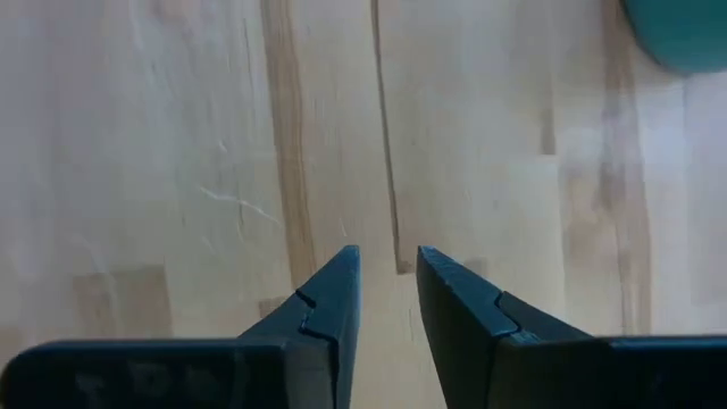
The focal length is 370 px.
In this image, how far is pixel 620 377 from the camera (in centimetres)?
3.8

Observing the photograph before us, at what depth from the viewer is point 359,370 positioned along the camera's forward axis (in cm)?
15.2

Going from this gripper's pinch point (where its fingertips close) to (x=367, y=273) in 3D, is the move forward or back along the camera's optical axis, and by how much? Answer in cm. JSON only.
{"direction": "forward", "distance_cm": 4.3}

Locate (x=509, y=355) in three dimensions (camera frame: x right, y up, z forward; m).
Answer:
(0.023, -0.024, 0.058)

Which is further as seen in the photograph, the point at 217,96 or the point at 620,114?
the point at 620,114

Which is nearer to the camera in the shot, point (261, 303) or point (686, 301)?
point (261, 303)

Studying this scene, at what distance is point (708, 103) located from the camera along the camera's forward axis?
20.5 centimetres

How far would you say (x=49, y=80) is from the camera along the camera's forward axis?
0.118m

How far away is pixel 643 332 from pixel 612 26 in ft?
0.528

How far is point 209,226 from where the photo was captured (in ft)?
0.439

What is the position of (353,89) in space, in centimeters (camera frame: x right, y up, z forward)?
(-0.3, 4.5, 14.7)

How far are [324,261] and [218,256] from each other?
1.55 inches

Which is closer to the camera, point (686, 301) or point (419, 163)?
point (419, 163)

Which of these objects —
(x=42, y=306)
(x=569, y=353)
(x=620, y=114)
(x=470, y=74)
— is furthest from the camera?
(x=620, y=114)

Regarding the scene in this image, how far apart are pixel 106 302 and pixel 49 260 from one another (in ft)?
0.072

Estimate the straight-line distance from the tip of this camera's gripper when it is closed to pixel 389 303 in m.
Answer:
0.051

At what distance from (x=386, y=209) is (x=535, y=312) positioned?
8.9cm

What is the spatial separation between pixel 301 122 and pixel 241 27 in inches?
1.56

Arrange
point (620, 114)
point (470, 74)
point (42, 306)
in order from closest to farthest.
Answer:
1. point (42, 306)
2. point (470, 74)
3. point (620, 114)

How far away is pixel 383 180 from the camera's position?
0.152 metres

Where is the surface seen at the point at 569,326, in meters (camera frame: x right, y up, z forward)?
(0.036, -0.021, 0.062)

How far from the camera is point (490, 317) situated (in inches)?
2.62

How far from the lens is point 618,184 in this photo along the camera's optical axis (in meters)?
0.188

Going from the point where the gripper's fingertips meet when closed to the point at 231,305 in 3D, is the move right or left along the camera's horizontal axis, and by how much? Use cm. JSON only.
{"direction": "left", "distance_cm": 5.8}

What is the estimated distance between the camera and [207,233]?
0.438 feet

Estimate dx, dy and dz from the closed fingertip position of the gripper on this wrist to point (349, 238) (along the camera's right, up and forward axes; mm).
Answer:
(-15, 5, 40)

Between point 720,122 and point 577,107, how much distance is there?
0.103 metres
